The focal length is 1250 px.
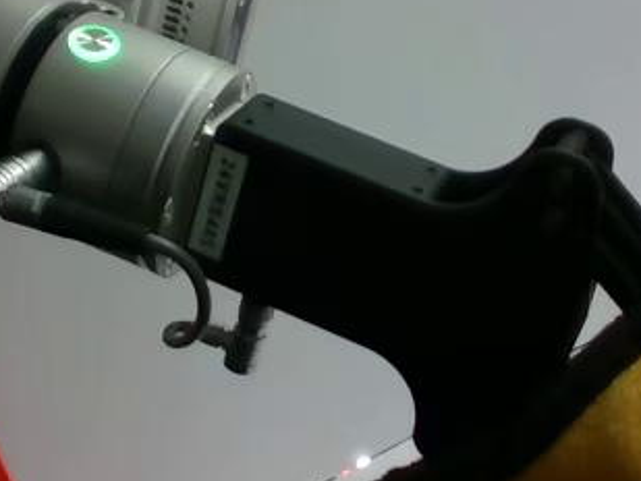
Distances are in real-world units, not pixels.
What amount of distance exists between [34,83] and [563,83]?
598 mm

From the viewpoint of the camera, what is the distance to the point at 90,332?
2.387 ft

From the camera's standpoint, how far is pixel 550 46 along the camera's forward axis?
0.832 metres

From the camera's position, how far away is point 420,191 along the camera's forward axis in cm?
29.4

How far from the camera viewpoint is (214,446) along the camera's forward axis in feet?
2.612

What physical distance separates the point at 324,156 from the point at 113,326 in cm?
45.8

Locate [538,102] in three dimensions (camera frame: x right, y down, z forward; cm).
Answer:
(14.6, -9.2, 84.4)

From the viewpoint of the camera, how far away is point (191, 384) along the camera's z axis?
2.530 ft

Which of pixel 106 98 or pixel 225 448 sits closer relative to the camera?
pixel 106 98

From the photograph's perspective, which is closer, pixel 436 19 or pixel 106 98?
pixel 106 98

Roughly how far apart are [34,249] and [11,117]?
0.399m

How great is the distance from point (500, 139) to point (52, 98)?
0.568 metres

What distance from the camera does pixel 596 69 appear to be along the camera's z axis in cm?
86.2

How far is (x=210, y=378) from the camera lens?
77.5cm

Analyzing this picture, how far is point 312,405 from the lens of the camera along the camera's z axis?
0.825 meters

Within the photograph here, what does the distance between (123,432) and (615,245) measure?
528 millimetres

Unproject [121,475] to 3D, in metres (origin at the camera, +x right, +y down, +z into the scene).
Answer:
(-0.122, 0.144, 0.769)

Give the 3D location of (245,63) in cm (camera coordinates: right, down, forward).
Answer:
(-4.3, -10.2, 71.9)

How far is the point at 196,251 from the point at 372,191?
0.052 metres

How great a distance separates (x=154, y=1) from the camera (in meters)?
0.364
